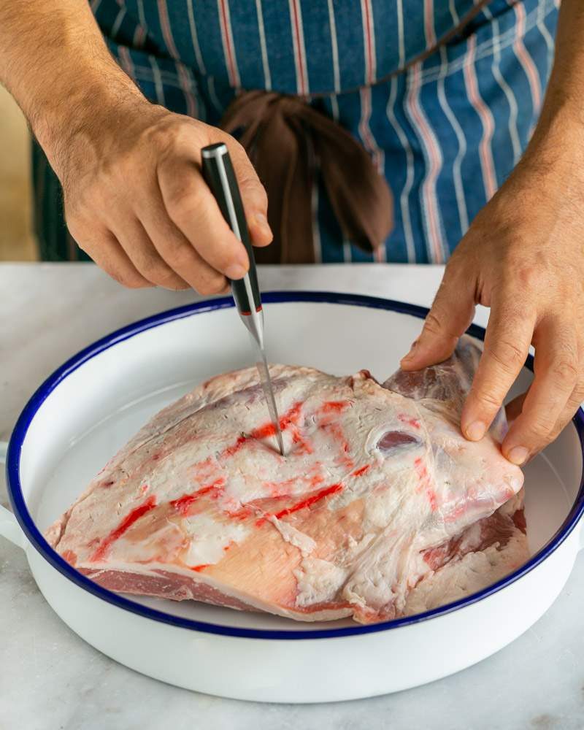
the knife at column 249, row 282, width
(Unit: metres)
0.017 metres
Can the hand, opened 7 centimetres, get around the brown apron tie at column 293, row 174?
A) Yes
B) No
B
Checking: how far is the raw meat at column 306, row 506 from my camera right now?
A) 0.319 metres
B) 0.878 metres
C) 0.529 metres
B
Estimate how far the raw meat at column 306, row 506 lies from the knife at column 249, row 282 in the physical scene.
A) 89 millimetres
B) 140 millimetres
B
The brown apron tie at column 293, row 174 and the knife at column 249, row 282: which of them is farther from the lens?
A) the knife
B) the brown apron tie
B
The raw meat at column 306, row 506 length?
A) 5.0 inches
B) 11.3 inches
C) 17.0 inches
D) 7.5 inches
B
